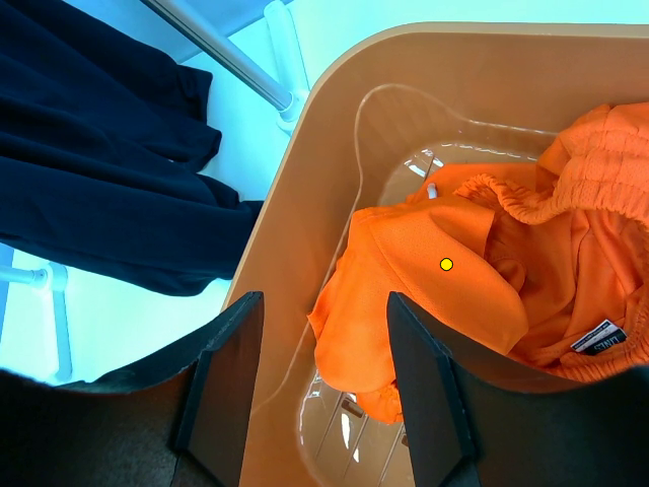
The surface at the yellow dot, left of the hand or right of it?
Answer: right
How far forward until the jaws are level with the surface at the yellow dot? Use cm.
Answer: Estimated 7.9 cm.
